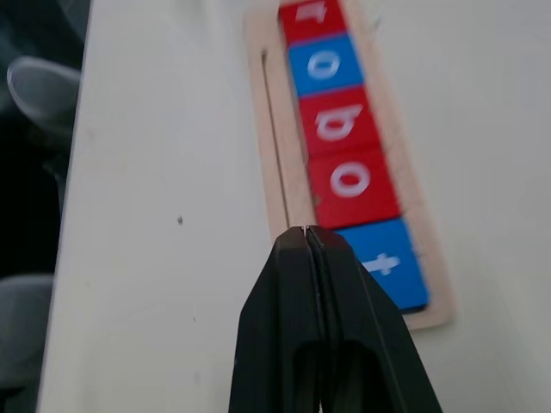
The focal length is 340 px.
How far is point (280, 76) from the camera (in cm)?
16.8
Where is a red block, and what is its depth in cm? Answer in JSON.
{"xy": [353, 193], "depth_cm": 13.8}
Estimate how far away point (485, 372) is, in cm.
11.7
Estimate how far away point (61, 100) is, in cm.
36.3
